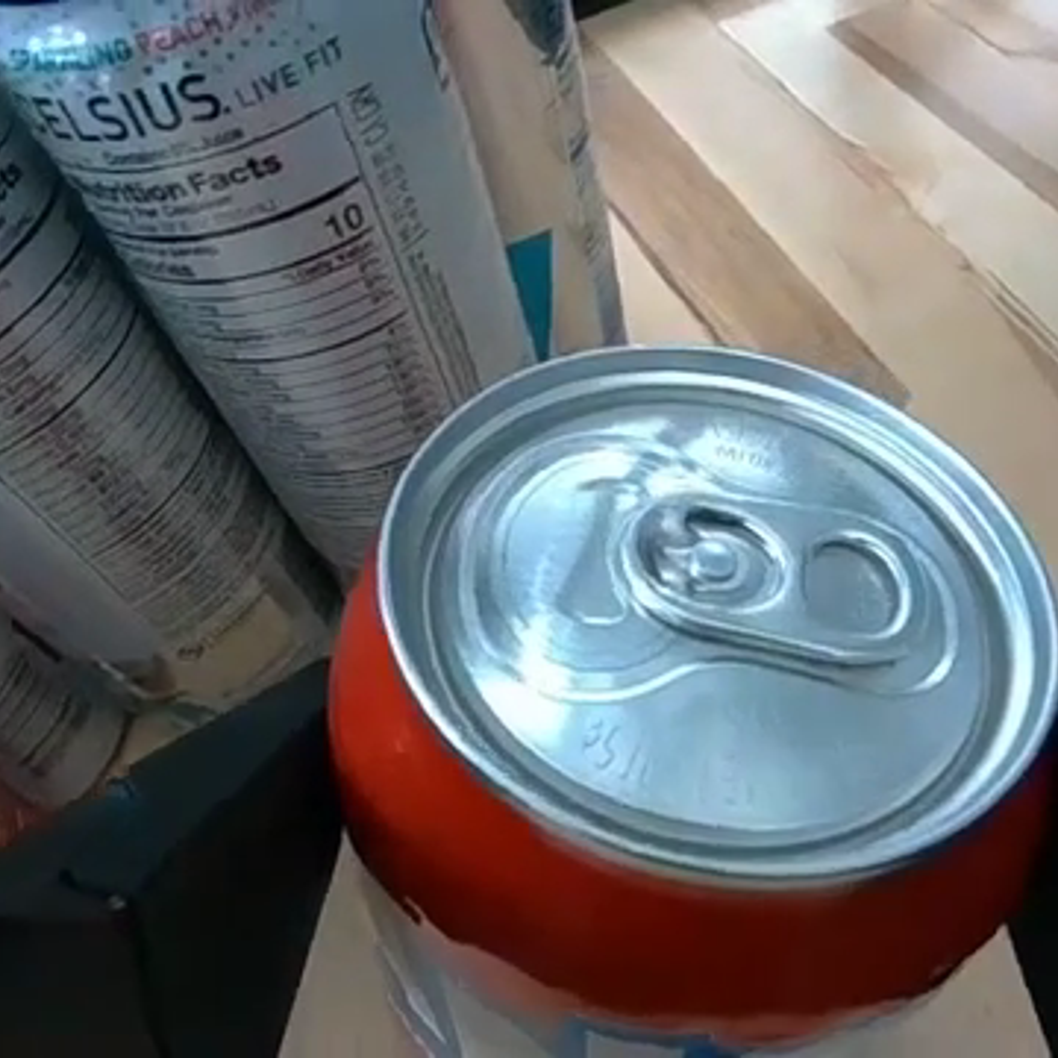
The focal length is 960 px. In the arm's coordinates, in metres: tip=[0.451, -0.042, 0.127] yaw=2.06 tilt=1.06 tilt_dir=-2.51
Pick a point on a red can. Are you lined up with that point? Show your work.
Red can: at (721, 615)
Where the gripper would land, going straight down: (623, 703)
Offset right in the image ≈ 0.013 m
Offset up in the image ≈ -0.012 m (as if seen from straight overhead; perspective puts the point's pixel above the landing spot)
Image right, in the arm's axes = (cos(yaw), sin(yaw)) = (cos(2.06), sin(2.06)) = (-0.470, 0.883)
Image up, in the arm's axes = (-sin(yaw), cos(yaw)) = (-0.883, -0.470)
Move = offset right × image right + offset up × image up = 0.013 × (-0.470, 0.883) + (-0.012) × (-0.883, -0.470) = (0.004, 0.017) m
New position = tip + move = (0.451, -0.042) + (0.004, 0.017) = (0.455, -0.025) m
Length of the move = √(0.004² + 0.017²) = 0.017 m
Lined up (within 0.02 m)? 0.017 < 0.02, so yes
